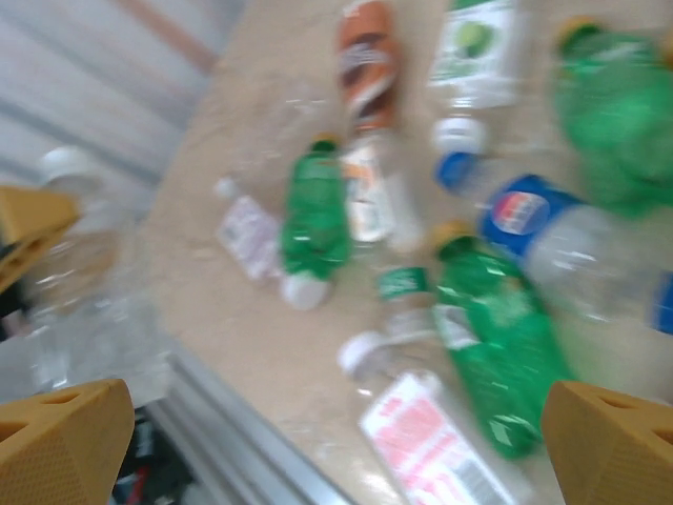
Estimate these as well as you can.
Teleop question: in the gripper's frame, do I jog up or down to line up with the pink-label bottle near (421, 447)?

Down

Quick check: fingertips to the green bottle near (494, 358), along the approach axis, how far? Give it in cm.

About 12.4 cm

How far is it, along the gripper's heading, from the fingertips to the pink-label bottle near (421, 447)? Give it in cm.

About 10.2 cm

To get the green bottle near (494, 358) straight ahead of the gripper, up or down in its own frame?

Down

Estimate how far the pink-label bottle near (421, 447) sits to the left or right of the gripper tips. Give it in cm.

5.1 cm right

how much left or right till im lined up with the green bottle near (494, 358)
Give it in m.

0.094 m right

